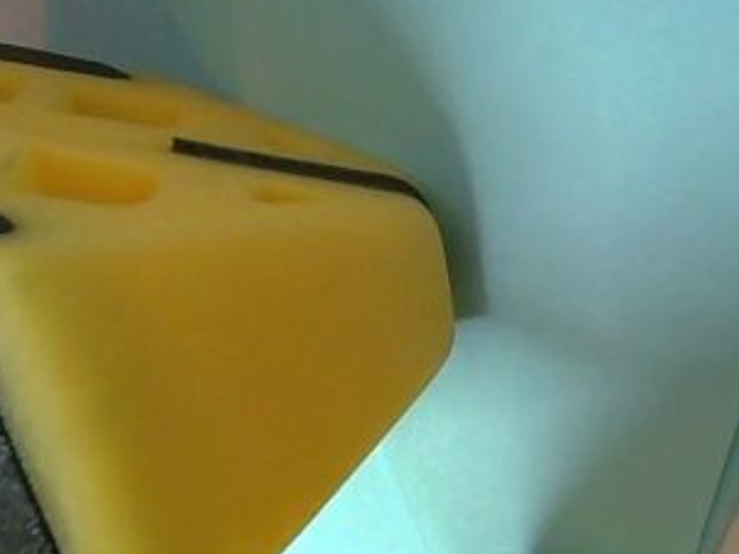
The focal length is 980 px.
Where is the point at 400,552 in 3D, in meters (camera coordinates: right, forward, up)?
(0.003, 0.104, -0.029)

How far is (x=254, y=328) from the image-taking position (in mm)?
71

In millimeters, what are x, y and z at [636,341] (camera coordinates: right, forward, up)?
(22, 78, -5)

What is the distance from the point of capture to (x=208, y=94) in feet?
0.345

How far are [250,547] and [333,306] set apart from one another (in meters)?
0.019

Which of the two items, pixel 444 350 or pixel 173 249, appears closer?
pixel 173 249

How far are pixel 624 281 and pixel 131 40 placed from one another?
0.211ft

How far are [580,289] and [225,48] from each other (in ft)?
0.150

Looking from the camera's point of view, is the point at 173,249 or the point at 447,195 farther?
the point at 447,195

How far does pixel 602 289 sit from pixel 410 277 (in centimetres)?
1.6

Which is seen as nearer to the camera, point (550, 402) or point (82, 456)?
point (82, 456)

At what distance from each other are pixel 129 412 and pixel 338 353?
1.8 cm

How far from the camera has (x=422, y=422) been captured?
0.320ft

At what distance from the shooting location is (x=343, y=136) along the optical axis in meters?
0.094

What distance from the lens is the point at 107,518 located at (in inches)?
2.61

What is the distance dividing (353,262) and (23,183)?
0.024 m

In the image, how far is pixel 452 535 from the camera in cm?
9.9

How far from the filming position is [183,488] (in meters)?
0.069

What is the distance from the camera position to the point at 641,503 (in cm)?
8.2

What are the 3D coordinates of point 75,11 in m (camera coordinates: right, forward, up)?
(-0.034, 0.119, 0.031)

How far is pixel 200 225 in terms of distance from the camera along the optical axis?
2.68 inches
